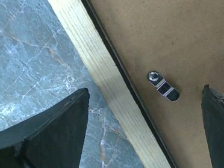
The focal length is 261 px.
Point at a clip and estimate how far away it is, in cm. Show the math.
Location: (163, 85)
Endpoints: (148, 72), (177, 99)
Apparent size = √((177 − 148)² + (99 − 72)²) = 40 px
True size ≈ 2.4 cm
Depth = focal length × true size / apparent size = 261 × 2.4 / 40 = 15.7 cm
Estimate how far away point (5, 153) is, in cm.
6.3
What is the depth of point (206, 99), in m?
0.139
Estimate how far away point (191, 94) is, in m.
0.163
